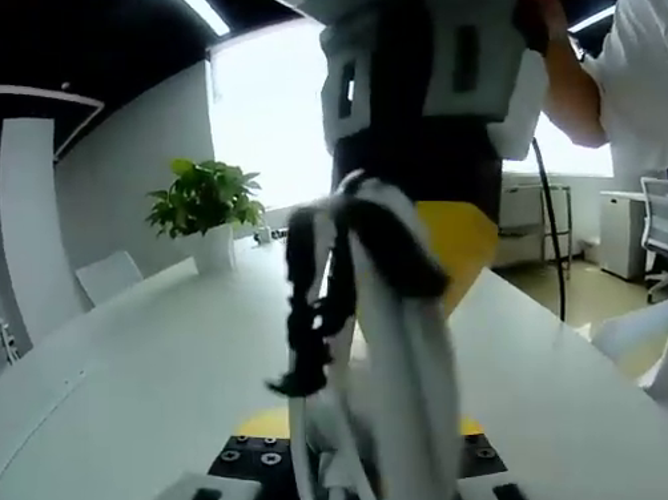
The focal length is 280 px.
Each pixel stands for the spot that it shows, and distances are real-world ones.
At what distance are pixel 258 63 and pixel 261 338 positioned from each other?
101.46 inches

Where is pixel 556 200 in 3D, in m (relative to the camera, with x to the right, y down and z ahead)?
(2.055, -0.538, 1.994)

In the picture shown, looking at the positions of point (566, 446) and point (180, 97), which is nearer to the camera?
point (566, 446)

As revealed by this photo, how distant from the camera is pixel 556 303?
4.992ft

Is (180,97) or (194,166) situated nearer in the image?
(194,166)

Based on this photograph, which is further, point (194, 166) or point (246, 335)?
point (194, 166)

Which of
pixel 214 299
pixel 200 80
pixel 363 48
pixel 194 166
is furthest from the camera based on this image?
pixel 200 80

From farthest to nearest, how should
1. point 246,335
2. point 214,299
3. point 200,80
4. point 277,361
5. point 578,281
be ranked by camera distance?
point 200,80 > point 578,281 > point 214,299 > point 246,335 > point 277,361

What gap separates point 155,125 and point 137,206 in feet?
2.623

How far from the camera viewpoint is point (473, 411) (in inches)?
5.21

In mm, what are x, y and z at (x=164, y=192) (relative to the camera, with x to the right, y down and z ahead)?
(-484, -177, 689)

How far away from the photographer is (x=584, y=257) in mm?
2070

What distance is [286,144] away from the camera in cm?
220.7

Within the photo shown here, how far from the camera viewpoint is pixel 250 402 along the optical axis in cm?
18.7

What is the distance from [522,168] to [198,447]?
9.147 ft

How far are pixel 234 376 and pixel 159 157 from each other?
267.3 cm

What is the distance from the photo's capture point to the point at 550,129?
1.960m

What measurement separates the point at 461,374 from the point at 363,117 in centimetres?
17.5

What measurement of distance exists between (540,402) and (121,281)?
5.264ft

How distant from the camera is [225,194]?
72.4 centimetres

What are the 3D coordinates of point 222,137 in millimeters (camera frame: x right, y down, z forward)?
(-977, -1006, 2205)

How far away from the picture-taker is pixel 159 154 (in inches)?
84.88

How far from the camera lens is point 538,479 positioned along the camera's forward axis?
0.070 meters
